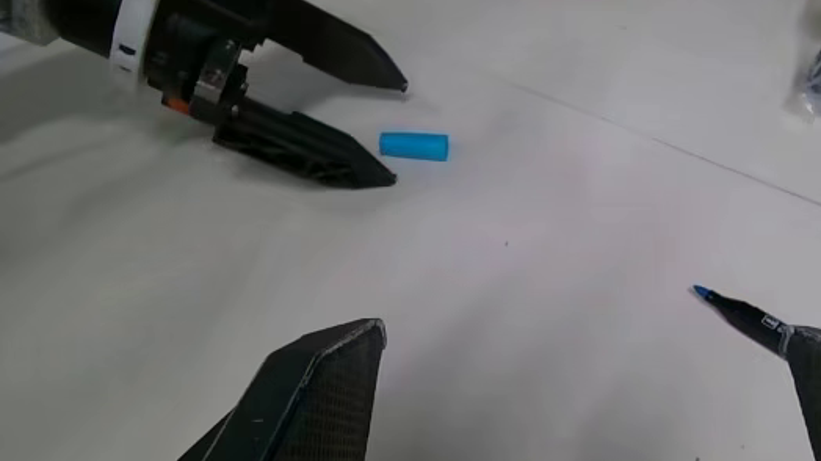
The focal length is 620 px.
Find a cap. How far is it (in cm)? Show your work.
Location: (415, 148)
Opposite edges: (379, 146), (448, 146)
Size in the image = 448 - 379 = 69 px
Actual size ~ 3.4 cm
Depth = focal length * actual size / size in the image = 620 * 3.4 / 69 = 30.6 cm
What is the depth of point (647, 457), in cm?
20.6
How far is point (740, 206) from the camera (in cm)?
31.4
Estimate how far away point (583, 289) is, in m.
0.262
